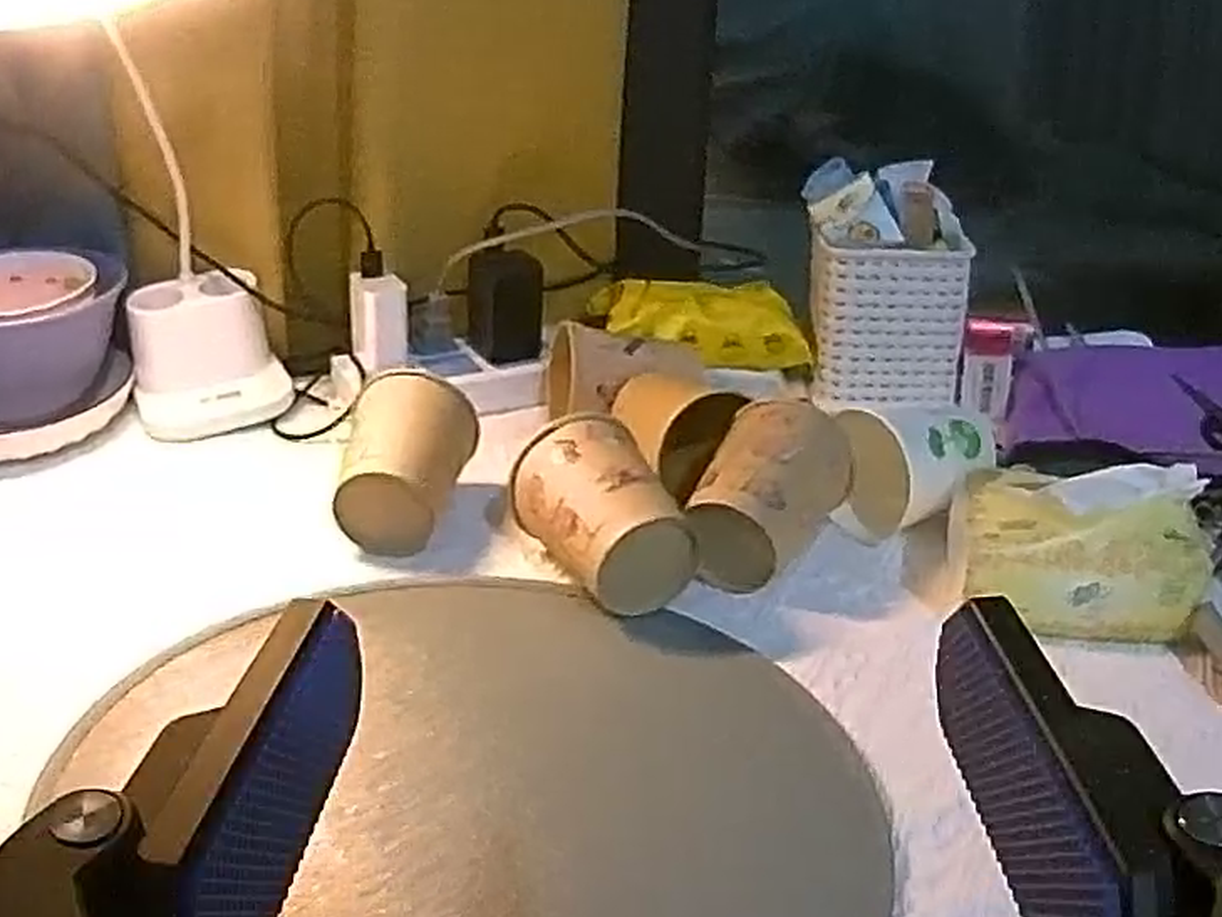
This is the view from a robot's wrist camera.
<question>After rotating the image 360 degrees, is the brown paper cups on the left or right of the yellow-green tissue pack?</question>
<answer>left</answer>
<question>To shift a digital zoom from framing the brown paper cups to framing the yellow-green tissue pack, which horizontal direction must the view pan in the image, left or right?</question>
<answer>right</answer>
